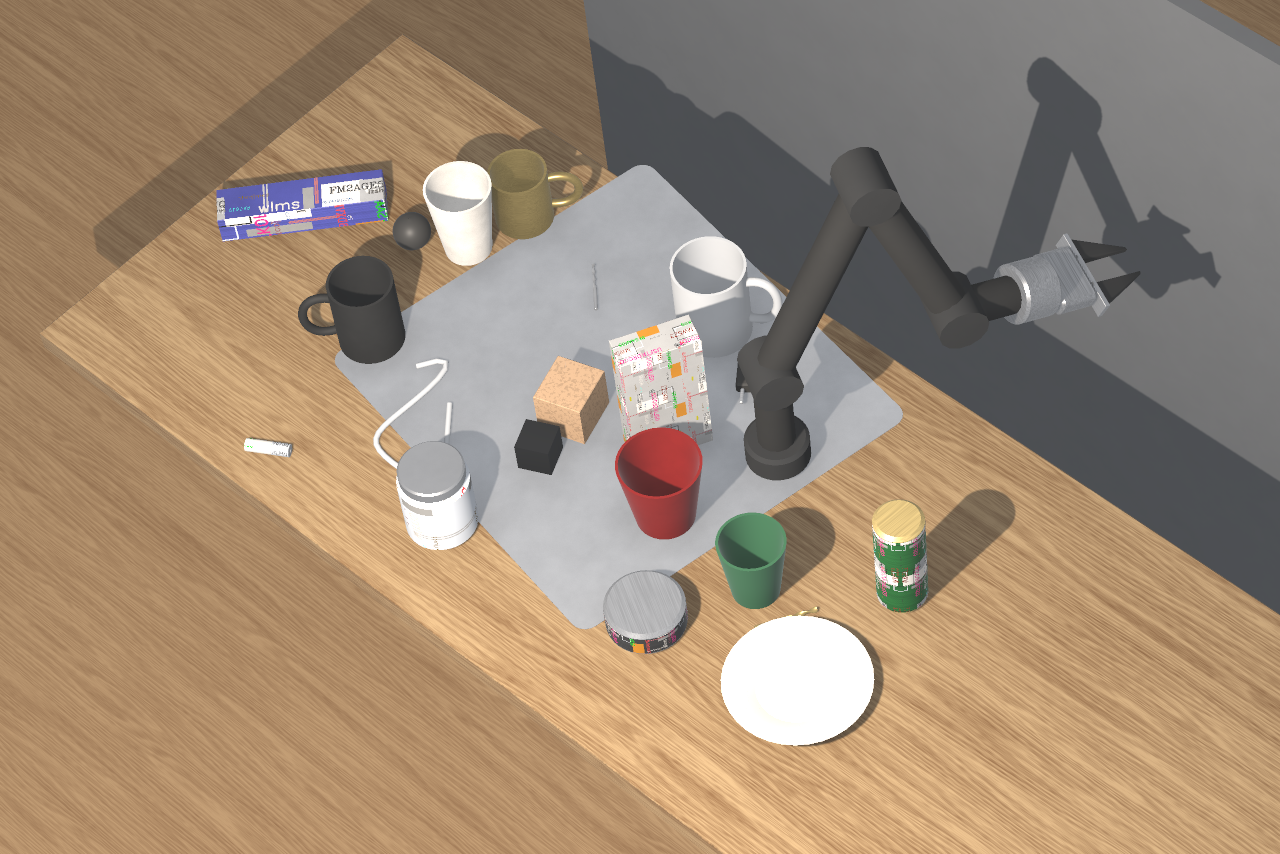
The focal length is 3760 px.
Input: How far from the cup at <752, 558> is the mug at <717, 294>? Round it.
Output: 0.3 m
Input: Please tell me whether point <579, 141> or the cup at <752, 558> is farther from the camera.
Output: Point <579, 141>
Input: Checking: how far is the jar at <436, 495> from my camera right now? Round it.
Output: 3.9 m
